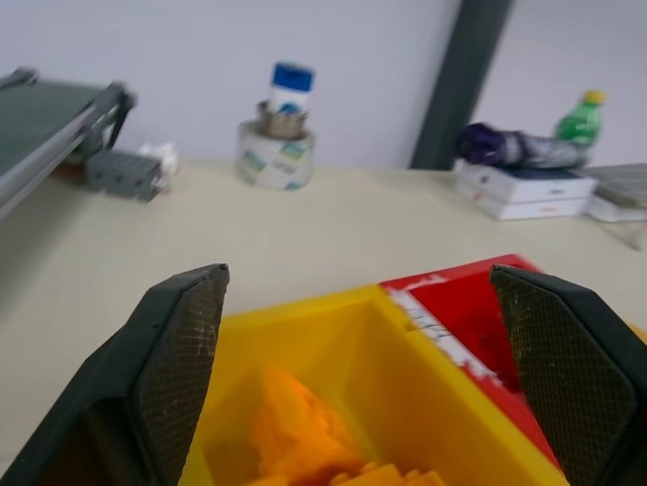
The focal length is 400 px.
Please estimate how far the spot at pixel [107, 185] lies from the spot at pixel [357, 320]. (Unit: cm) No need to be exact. 32 centimetres
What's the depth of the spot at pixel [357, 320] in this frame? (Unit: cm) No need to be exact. 20 centimetres
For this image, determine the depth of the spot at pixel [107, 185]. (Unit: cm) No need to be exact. 40 centimetres
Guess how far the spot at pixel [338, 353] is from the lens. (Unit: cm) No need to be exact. 21 centimetres
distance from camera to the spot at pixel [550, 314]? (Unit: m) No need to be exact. 0.08 metres
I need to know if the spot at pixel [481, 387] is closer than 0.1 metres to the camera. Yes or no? no
